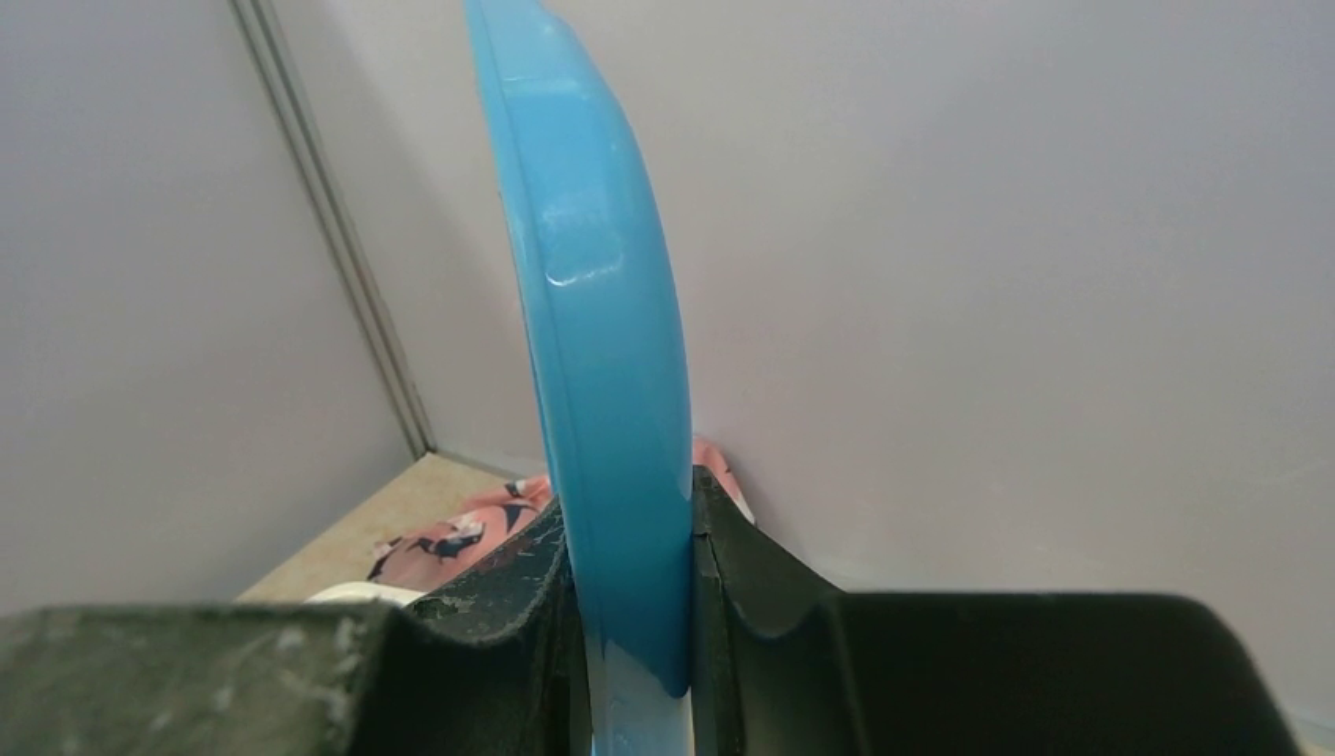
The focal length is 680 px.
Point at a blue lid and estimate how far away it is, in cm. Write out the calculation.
Pixel: (581, 211)
Endpoints: (531, 355), (680, 328)
Size in pixels = sqrt((680 - 531)^2 + (355 - 328)^2) = 151 px
True size ≈ 2.1 cm
Depth = focal length * true size / size in pixels = 680 * 2.1 / 151 = 9.5 cm
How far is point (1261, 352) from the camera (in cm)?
43.8
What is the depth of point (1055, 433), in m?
0.54
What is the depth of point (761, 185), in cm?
56.4
